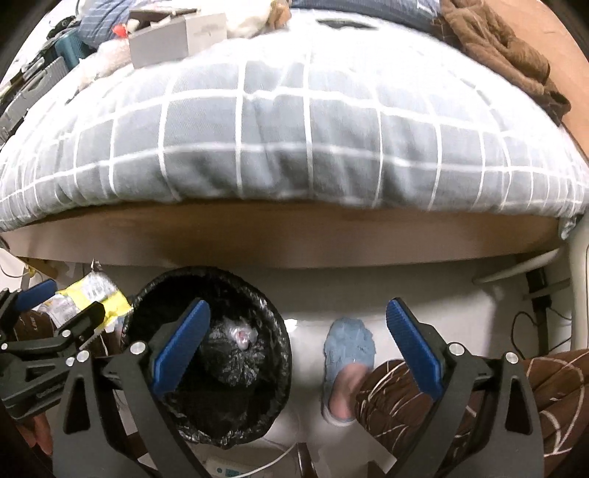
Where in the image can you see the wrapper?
(92, 294)

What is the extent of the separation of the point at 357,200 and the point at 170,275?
309mm

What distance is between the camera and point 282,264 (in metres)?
0.332

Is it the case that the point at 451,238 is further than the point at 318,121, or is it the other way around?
the point at 451,238

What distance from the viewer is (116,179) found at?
117 mm

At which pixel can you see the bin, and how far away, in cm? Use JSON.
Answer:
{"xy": [228, 367], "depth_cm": 46.1}

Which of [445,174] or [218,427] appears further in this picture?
[218,427]

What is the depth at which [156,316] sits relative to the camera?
33.9 cm

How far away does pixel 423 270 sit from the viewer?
606mm

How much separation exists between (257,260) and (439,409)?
29.3cm

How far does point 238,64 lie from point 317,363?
0.571m

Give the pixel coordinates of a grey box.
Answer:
(176, 33)

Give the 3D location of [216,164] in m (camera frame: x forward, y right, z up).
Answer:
(0.126, -0.050, 0.046)

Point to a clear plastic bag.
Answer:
(239,332)

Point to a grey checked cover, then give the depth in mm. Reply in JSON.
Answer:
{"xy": [294, 128], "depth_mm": 123}

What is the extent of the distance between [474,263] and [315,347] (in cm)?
61.2

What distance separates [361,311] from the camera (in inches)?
21.67

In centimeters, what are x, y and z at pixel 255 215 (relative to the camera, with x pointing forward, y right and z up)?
(20.7, -4.1, 2.3)

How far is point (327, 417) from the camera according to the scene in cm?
41.4

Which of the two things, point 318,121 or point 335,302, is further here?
point 335,302

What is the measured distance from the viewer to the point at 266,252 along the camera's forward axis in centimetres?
28.8

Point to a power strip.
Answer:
(228, 470)

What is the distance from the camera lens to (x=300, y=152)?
0.128 m
